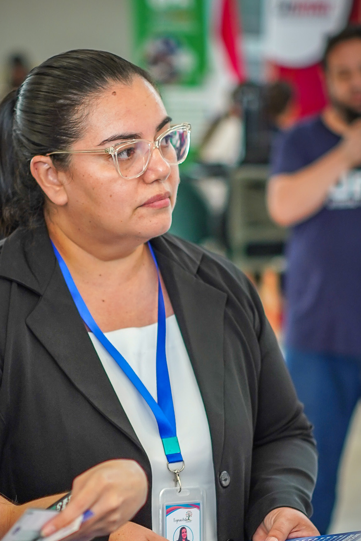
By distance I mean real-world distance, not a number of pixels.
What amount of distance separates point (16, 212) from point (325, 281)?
135 cm

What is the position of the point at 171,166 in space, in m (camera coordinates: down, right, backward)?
(-0.19, -0.02, -1.57)

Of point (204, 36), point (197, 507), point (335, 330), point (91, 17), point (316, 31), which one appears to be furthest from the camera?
point (91, 17)

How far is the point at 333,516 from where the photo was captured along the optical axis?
307cm

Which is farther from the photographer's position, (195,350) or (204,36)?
(204,36)

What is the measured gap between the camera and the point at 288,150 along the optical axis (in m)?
2.83

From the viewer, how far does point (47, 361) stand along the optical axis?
1431 mm

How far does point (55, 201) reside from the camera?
1.55 m

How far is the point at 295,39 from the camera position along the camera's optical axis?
621cm

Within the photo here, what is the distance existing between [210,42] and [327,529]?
255 inches

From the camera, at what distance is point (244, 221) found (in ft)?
17.4

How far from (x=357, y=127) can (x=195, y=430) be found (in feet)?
5.01

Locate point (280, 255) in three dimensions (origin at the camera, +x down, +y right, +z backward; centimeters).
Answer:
(-9, 64, -549)

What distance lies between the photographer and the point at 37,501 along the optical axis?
118 cm

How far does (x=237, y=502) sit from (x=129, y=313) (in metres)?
0.39

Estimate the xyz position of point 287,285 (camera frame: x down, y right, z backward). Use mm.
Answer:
(55, 379, -3020)

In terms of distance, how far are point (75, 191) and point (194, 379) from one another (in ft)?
1.32

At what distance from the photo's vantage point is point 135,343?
151cm

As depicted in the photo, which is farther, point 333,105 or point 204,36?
point 204,36

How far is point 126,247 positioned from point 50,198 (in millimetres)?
169

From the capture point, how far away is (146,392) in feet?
4.73

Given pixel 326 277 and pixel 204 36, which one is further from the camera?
pixel 204 36

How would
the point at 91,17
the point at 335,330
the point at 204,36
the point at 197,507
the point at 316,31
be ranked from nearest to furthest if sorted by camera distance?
the point at 197,507
the point at 335,330
the point at 316,31
the point at 204,36
the point at 91,17
